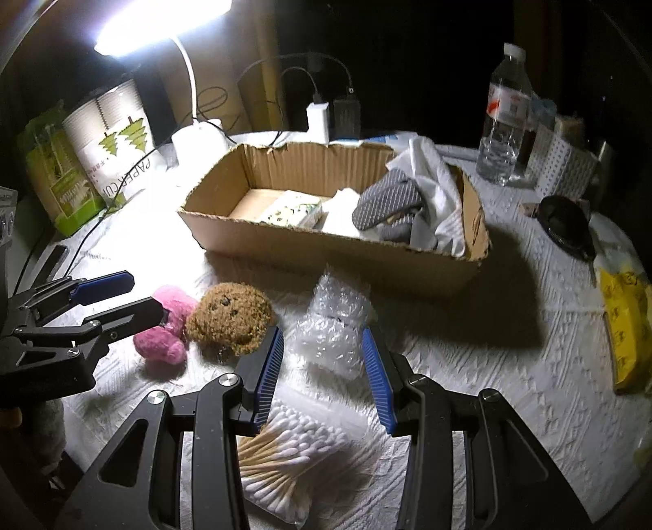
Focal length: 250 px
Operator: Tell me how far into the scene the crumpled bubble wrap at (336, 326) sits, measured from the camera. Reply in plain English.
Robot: It's 6.4 inches away.
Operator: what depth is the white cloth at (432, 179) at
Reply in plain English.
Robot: 8.5 inches from the camera.
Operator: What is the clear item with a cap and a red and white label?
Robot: A plastic bottle
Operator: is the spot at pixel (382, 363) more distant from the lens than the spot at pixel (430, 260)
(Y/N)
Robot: N.
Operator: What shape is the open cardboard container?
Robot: Rectangular, with low sides
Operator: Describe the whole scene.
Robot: A lamp lights a cluttered surface covered with a pale textured cloth, with an open cardboard box holding fabric items near the middle. Around it are a fuzzy brown toy, a pink item, clear crinkled plastic, a bag of cotton swabs, a bottle and some packets. Black gripper arms with blue tips reach in from the left and bottom.
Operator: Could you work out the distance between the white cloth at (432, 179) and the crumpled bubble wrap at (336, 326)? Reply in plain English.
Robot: approx 6.6 inches
